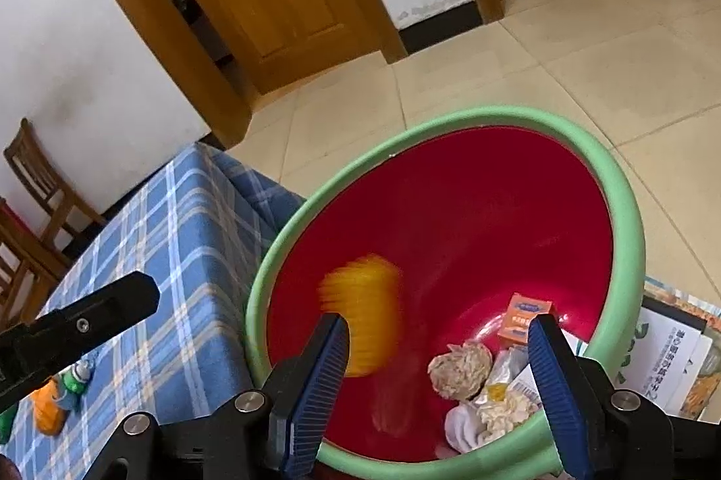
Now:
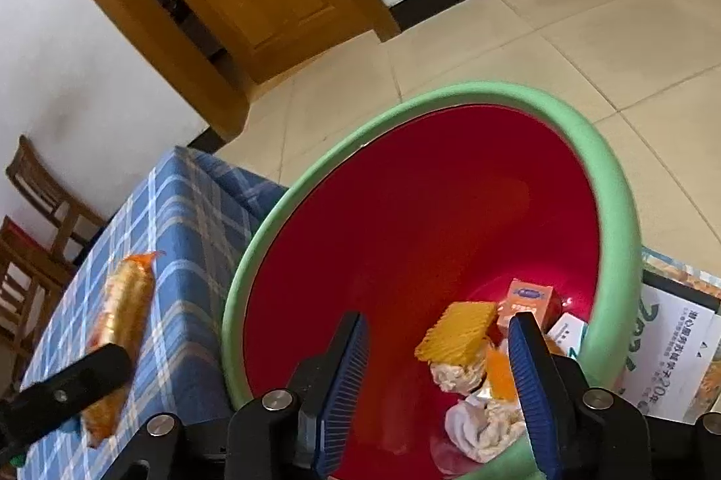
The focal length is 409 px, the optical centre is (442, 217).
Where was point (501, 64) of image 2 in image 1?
[504, 94]
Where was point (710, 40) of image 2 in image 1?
[708, 82]
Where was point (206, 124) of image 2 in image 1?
[208, 128]
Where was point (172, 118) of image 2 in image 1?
[175, 118]
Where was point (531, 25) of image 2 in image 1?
[535, 58]
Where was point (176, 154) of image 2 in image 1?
[195, 150]
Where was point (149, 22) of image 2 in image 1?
[162, 20]
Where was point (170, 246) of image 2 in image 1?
[194, 234]
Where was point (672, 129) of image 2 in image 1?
[666, 166]
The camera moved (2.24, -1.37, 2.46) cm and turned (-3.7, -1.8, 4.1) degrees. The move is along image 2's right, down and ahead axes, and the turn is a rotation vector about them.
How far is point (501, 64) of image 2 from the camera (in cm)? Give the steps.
Same point in image 1: (504, 94)
Lens distortion: too large to triangulate
Depth by eye ≈ 115.4 cm
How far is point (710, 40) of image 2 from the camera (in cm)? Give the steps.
Same point in image 1: (708, 82)
Lens distortion: too large to triangulate
Depth by eye ≈ 86.8 cm
